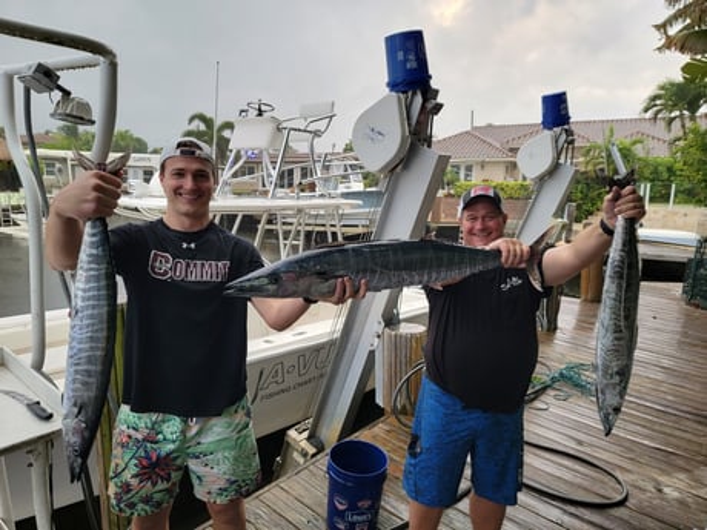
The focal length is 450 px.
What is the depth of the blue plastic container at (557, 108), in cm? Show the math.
Edge pixels: (555, 92), (555, 128)
Actual size ≈ 33.5 cm
Apparent size = 128 - 92 = 36 px
Depth = focal length · actual size / apparent size = 450 · 33.5 / 36 = 418.8 cm
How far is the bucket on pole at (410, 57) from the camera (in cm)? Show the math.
Edge pixels: (407, 30), (407, 92)
Actual size ≈ 32.7 cm
Apparent size = 92 - 30 = 62 px
Depth = focal length · actual size / apparent size = 450 · 32.7 / 62 = 237.3 cm
